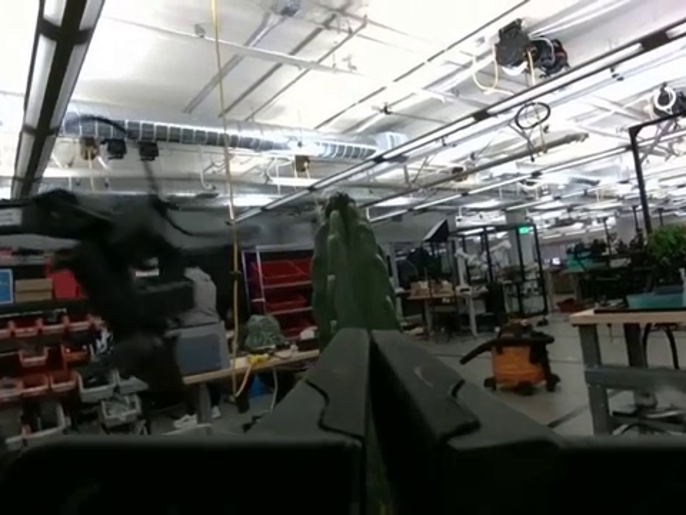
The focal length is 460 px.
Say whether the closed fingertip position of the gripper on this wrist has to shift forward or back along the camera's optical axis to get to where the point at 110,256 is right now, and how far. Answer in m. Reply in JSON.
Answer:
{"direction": "forward", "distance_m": 0.387}

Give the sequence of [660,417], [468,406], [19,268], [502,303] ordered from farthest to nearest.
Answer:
[502,303] > [660,417] > [19,268] > [468,406]

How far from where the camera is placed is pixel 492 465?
0.047 metres

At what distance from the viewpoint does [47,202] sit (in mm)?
501

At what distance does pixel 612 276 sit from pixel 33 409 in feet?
10.334

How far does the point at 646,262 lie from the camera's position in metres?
2.689

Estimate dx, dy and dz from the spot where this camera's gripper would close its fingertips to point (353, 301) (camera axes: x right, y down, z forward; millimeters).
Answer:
(2, 14, 245)

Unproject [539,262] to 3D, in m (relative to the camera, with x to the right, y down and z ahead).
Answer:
(2.187, 0.057, 5.264)

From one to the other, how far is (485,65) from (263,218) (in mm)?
2820

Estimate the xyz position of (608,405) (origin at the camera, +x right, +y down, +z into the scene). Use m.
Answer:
(1.420, 0.795, 2.532)

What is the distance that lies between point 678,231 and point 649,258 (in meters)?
0.219

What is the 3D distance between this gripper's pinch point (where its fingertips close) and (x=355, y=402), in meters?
0.042

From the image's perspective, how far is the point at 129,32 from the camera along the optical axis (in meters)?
2.904

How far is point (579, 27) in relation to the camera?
11.524 feet

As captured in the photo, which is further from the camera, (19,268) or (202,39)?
(202,39)

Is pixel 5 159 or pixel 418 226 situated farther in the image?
pixel 418 226

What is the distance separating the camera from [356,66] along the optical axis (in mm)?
3790

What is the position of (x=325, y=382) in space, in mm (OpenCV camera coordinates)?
(-3, 20, 73)

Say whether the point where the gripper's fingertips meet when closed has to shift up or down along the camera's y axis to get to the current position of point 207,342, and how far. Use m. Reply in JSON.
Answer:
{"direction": "down", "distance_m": 0.425}

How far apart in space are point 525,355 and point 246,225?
10.561 ft

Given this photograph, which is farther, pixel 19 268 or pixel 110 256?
pixel 19 268

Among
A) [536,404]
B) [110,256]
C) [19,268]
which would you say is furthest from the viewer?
[536,404]

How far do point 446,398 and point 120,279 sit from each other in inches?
19.96

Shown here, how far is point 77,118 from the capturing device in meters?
3.425

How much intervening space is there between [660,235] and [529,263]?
262.1 centimetres

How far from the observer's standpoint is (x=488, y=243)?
17.840 ft

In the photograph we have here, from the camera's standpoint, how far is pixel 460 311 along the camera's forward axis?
5401 millimetres
